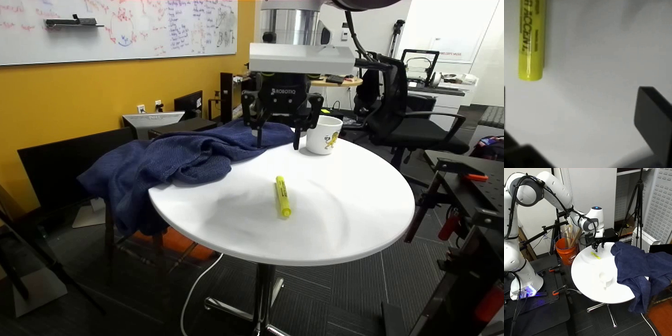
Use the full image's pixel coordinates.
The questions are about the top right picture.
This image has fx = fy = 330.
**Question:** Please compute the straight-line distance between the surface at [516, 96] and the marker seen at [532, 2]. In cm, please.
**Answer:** Around 7.7cm.

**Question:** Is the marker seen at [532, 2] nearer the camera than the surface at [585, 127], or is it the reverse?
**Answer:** The marker seen at [532, 2].

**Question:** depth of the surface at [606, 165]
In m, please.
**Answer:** Around 0.303m.

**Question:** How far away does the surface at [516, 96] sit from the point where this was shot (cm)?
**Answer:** Around 25.5cm.

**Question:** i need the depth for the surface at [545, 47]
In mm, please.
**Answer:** Around 242mm.

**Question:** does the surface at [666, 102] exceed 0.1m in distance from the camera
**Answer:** Yep.

